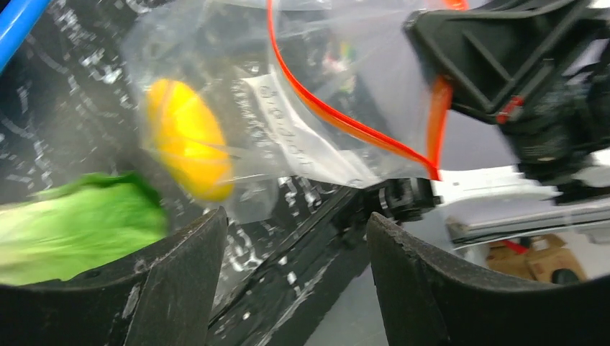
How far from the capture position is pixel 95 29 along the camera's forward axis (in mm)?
393

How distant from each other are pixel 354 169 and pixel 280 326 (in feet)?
1.02

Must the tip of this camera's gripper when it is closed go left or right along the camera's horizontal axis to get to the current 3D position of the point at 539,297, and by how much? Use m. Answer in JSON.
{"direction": "right", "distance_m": 0.035}

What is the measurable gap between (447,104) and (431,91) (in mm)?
17

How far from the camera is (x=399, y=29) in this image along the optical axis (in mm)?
195

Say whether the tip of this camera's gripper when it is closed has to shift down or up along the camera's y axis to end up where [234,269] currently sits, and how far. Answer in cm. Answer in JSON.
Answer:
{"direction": "down", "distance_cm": 10.8}

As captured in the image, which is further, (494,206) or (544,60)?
(494,206)

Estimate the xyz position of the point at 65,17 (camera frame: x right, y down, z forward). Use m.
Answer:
(-0.287, -0.193, 0.375)

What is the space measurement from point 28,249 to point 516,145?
1.528ft

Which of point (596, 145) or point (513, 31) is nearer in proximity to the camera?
point (513, 31)

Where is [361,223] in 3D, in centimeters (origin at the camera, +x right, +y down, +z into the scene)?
(11.8, 9.0, 59.4)

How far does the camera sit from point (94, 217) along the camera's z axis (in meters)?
0.33

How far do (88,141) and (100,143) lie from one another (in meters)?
0.01

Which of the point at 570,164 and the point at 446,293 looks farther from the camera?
the point at 570,164

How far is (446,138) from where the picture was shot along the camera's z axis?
29.56 inches

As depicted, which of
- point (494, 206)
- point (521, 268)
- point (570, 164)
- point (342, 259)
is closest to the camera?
point (570, 164)

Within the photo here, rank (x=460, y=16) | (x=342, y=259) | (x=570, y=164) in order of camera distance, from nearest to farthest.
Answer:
(x=460, y=16) → (x=570, y=164) → (x=342, y=259)

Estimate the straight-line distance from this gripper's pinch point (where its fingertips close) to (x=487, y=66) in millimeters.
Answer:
162

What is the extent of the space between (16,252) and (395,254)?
0.36 metres

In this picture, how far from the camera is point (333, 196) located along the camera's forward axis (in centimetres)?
57.2

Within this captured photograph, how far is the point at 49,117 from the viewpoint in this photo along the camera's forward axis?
336 millimetres

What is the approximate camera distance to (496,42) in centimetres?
20.0

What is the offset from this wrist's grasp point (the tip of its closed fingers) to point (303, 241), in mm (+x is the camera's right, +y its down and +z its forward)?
(8, 87, 357)

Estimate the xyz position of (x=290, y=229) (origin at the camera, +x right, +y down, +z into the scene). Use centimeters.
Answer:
(-1.4, 8.5, 49.7)

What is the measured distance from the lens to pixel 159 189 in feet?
1.27

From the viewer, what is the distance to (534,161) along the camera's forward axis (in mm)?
286

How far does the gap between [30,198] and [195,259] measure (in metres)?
0.31
